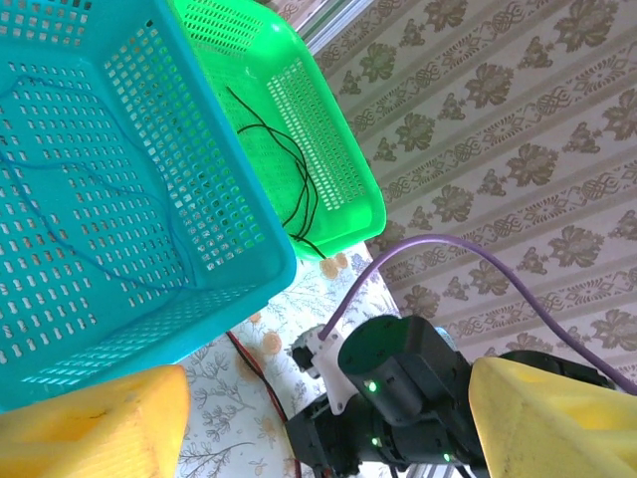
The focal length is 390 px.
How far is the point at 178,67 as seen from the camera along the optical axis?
1.252 ft

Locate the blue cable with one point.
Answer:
[101, 185]

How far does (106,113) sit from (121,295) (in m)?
0.200

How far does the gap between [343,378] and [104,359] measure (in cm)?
19.7

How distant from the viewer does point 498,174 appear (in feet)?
2.031

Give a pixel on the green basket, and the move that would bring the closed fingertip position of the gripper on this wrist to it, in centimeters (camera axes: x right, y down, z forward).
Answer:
[333,149], offset (1.7, -17.7, 52.5)

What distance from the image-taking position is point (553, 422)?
0.063 m

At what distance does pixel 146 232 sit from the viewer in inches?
15.22

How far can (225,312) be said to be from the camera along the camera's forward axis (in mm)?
293

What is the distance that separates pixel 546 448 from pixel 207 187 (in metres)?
0.373

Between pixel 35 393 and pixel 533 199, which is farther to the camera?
pixel 533 199

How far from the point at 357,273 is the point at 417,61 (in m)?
0.369

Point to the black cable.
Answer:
(308,180)

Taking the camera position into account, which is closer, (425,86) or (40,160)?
(40,160)

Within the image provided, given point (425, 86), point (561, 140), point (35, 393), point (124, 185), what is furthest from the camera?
point (425, 86)

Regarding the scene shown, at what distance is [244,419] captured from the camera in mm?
386

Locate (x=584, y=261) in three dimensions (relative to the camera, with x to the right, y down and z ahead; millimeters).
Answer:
(399, 33, 583)

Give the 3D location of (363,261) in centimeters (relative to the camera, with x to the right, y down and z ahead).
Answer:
(7.3, 3.8, 67.6)

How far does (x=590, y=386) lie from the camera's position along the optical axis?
74mm

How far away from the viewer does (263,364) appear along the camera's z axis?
1.413ft
